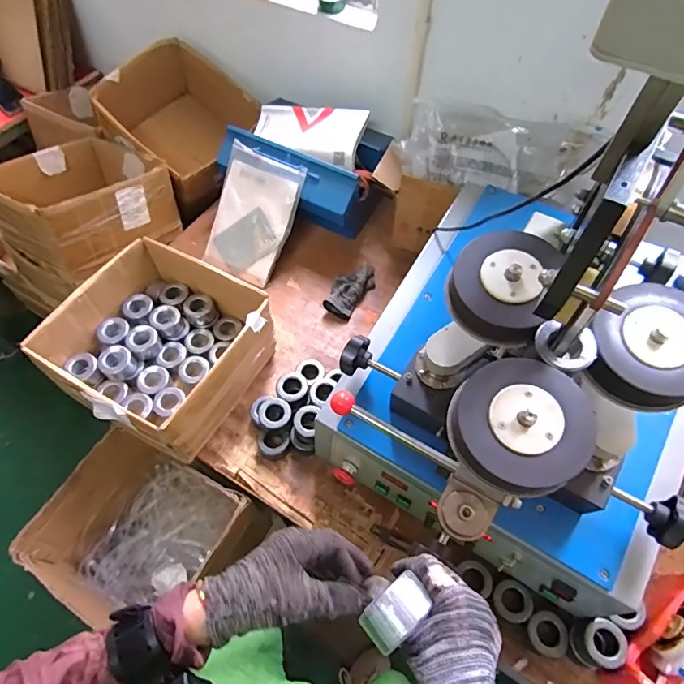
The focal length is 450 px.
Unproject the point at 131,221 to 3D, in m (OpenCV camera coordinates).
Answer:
(-0.484, -0.275, 1.032)

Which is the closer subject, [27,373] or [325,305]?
[325,305]

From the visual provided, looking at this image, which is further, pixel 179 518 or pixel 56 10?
pixel 56 10

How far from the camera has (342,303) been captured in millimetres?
1024

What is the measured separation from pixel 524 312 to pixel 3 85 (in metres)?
1.742

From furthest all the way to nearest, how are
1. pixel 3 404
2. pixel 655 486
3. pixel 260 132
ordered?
1. pixel 3 404
2. pixel 260 132
3. pixel 655 486

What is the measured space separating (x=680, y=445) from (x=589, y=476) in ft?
0.620

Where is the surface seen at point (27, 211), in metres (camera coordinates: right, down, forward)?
(-0.622, -0.257, 0.883)

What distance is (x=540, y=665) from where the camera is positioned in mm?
688

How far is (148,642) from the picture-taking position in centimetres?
32.3

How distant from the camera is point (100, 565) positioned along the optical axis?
88.3 centimetres

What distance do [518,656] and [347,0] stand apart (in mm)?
1280

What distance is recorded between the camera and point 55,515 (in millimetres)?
814

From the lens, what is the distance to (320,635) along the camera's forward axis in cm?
118.7

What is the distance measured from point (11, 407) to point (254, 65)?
4.489 feet

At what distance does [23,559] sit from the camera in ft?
2.444

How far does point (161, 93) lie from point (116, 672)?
1.408m

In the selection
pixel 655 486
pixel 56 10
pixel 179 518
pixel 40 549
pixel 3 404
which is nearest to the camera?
pixel 655 486

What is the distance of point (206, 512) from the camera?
3.243 feet

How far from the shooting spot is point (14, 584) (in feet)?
4.021

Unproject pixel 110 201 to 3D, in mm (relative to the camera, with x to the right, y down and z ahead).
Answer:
(-501, -302, 972)

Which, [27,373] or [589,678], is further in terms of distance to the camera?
[27,373]

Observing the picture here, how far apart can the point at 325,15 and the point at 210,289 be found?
64.2cm
